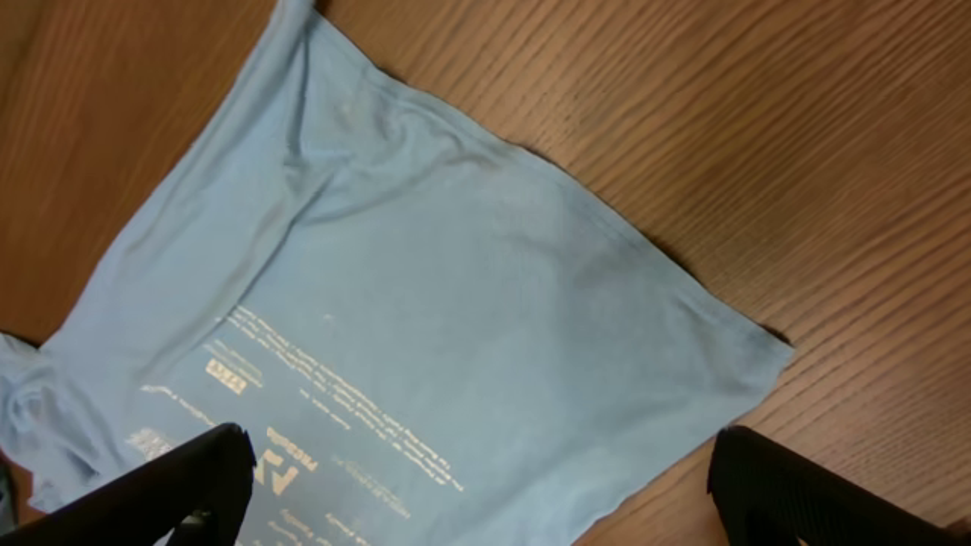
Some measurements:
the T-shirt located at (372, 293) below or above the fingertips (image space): above
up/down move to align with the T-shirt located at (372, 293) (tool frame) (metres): down: 0.106
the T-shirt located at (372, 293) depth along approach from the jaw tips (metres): 0.273
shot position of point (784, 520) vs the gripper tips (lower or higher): lower
